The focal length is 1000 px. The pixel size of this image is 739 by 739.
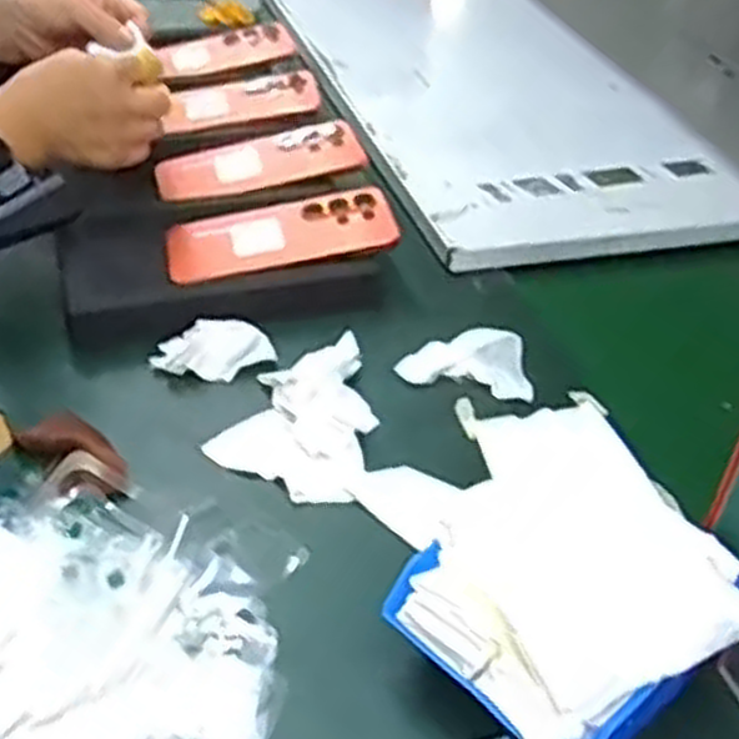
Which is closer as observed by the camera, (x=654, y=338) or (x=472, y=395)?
(x=472, y=395)

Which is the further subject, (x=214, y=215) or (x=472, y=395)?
(x=214, y=215)

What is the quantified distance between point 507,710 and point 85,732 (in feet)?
0.631

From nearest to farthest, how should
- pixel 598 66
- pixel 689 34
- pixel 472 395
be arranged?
1. pixel 472 395
2. pixel 598 66
3. pixel 689 34

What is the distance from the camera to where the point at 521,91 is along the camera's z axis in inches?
44.02

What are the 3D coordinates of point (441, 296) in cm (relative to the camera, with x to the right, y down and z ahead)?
(5.3, -5.4, 73.4)

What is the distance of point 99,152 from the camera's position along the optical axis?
750 mm

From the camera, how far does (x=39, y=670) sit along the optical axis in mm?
474

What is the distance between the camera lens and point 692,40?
1.558 m

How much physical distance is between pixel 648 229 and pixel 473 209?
0.501 ft

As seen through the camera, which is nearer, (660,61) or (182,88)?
(182,88)

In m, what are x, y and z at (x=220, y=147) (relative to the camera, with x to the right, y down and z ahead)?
(-0.128, -0.191, 0.871)

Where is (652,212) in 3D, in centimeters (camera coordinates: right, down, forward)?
(24.7, -13.7, 87.0)

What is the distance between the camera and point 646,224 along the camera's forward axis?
85.5 cm

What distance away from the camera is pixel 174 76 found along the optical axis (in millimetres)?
967

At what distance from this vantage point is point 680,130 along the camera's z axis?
1024mm

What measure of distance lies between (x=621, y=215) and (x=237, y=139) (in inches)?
13.44

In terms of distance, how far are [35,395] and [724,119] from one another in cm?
120.6

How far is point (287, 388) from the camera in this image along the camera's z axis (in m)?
0.651

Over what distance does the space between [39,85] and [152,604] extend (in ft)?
1.342

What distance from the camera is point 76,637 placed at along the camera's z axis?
19.15 inches

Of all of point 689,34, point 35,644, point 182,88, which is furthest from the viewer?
point 689,34

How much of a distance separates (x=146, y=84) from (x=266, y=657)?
0.443 metres
